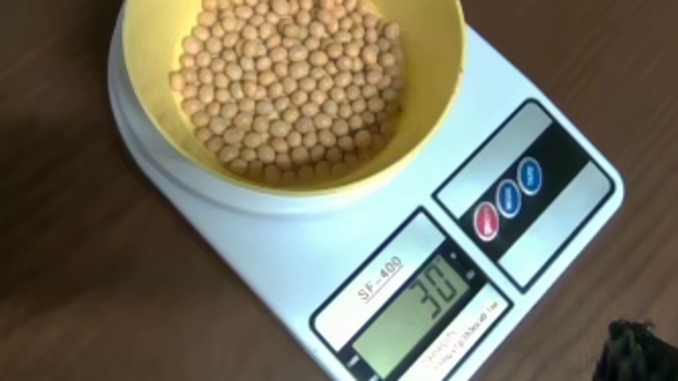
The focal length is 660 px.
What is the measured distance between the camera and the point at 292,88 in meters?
0.27

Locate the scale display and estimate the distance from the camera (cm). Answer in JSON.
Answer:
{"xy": [418, 302], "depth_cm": 27.3}

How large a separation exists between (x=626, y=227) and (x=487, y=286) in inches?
3.14

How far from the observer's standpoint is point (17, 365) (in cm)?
26.3

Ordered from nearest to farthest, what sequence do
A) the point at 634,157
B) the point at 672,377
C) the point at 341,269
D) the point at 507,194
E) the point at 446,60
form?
1. the point at 672,377
2. the point at 446,60
3. the point at 341,269
4. the point at 507,194
5. the point at 634,157

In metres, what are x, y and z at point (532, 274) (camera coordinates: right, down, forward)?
(0.080, 0.034, 0.287)

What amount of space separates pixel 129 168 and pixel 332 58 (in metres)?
0.10

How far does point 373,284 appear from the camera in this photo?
271mm

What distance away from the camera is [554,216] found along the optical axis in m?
0.29

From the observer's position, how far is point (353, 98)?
277 millimetres

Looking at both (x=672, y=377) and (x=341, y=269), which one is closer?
(x=672, y=377)

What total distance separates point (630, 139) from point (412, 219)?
0.403ft

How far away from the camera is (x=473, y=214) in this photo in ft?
0.94

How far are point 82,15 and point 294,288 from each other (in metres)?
0.17

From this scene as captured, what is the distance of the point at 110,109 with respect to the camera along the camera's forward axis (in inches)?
11.62

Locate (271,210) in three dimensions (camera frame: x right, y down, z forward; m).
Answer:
(-0.027, 0.008, 0.265)

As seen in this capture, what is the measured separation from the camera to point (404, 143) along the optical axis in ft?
0.79
